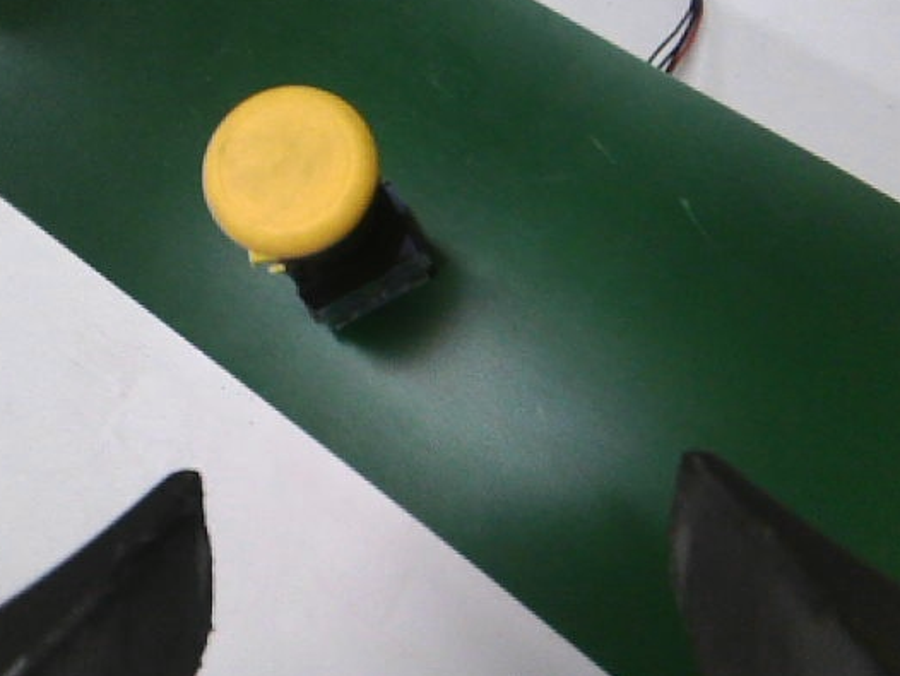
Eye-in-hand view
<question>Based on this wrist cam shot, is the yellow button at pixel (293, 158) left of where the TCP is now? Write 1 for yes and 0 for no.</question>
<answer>1</answer>
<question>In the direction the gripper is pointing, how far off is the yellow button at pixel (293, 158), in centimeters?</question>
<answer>Counting only the direction the gripper points, the yellow button at pixel (293, 158) is ahead of the jaw tips by 7.0 cm.</answer>
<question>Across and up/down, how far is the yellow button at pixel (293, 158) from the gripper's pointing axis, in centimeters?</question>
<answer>Aligning the claw with the yellow button at pixel (293, 158) in the gripper's frame takes 3.0 cm to the left and 3.8 cm up.</answer>
